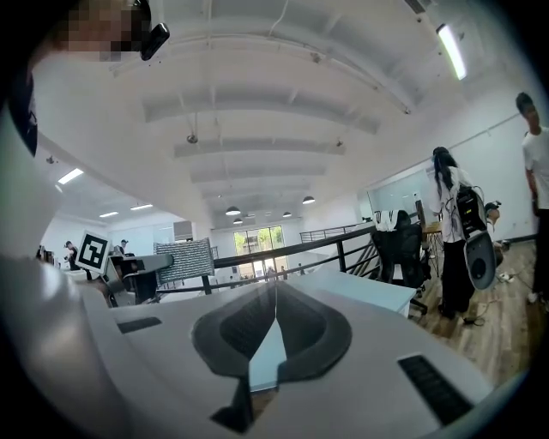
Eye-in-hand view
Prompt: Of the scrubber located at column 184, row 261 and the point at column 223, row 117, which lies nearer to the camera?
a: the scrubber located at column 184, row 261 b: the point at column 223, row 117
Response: a

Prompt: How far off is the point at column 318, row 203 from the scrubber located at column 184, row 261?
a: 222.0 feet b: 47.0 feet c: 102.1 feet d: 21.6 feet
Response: d

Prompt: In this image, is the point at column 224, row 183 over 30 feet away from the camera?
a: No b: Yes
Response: a

